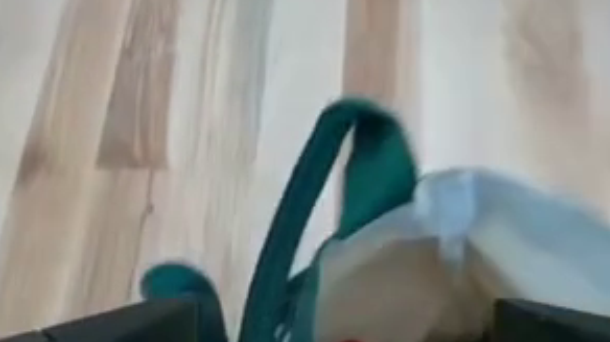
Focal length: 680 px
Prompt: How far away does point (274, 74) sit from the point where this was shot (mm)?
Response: 385

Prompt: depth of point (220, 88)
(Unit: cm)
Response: 38.3

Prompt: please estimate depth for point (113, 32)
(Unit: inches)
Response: 16.1

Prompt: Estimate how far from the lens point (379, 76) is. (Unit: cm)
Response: 37.9

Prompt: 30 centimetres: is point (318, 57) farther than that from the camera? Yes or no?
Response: yes

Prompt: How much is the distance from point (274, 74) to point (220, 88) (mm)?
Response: 32

